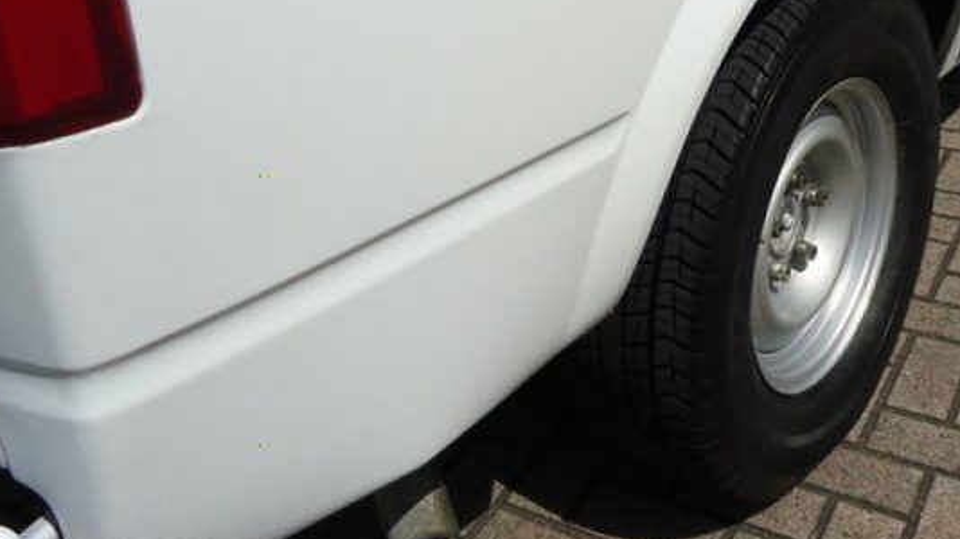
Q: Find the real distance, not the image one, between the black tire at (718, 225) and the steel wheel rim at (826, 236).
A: 0.44 metres
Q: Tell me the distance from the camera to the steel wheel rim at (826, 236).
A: 2.20 metres
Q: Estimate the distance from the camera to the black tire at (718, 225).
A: 1.80 metres
